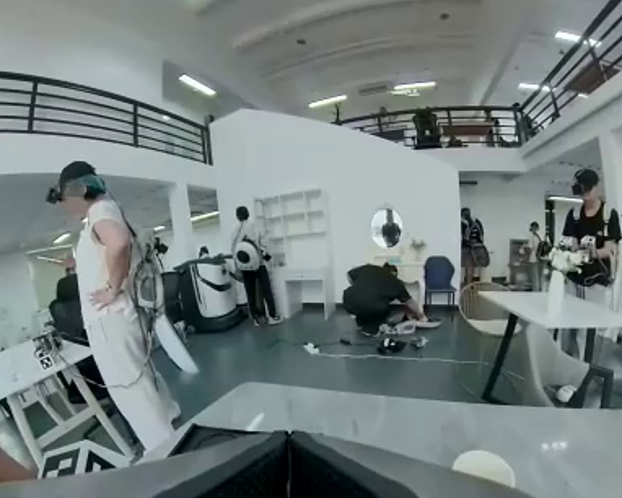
Which is nearer to the camera, would you say: the spot at (145,329) or the spot at (383,183)?
The spot at (145,329)
Next, the distance between the spot at (383,183) and the spot at (432,368). (Unit: metres)
About 2.64 metres
Find the distance between the spot at (435,397) and the camera. (Unit: metres)
About 1.48 metres
Between the spot at (432,368) and the spot at (300,126), what's closest to the camera?
The spot at (432,368)
What is the true 3D distance from the spot at (308,274) to the spot at (145,329), in metres?
About 2.71 metres
How far away from the viewer does the spot at (308,274) sit, in metres?
About 3.59 metres
